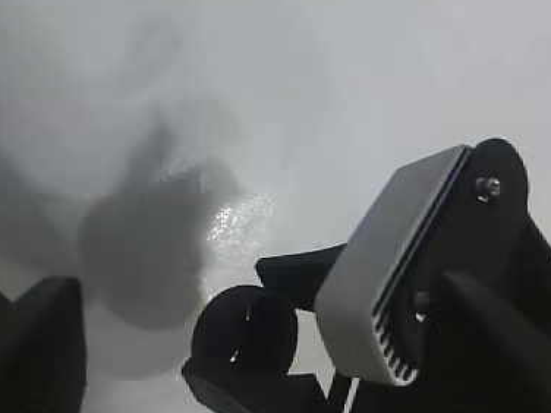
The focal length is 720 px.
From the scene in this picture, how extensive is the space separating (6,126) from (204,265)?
11.0cm

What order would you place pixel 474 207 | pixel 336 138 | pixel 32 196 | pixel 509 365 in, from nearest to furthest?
pixel 509 365 < pixel 474 207 < pixel 32 196 < pixel 336 138

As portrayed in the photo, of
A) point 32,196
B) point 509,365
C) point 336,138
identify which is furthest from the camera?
point 336,138

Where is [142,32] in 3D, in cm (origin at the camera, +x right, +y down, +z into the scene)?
(-6.0, -7.8, 31.8)

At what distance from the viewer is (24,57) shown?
11.40 inches

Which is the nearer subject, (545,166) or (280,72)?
(280,72)

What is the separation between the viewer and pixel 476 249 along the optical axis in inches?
7.87

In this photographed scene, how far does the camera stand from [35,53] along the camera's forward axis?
0.958 feet

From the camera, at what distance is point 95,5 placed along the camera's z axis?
305 millimetres

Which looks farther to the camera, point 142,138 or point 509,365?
point 142,138

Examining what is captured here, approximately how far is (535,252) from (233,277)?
161mm

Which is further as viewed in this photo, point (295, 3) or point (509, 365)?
point (295, 3)

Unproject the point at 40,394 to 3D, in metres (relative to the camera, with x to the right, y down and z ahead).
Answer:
(-0.032, 0.025, 0.099)

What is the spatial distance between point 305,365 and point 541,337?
0.891 feet

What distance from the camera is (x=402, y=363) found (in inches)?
7.15

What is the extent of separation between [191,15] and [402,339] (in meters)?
0.206

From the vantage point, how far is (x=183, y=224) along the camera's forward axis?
0.333m

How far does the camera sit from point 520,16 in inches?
17.99

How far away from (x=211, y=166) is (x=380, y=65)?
0.393 ft

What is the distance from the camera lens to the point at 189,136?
0.333 metres

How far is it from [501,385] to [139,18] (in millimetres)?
262

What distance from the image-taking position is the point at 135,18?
1.036 ft

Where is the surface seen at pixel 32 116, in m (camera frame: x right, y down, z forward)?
(-0.100, -0.037, 0.293)
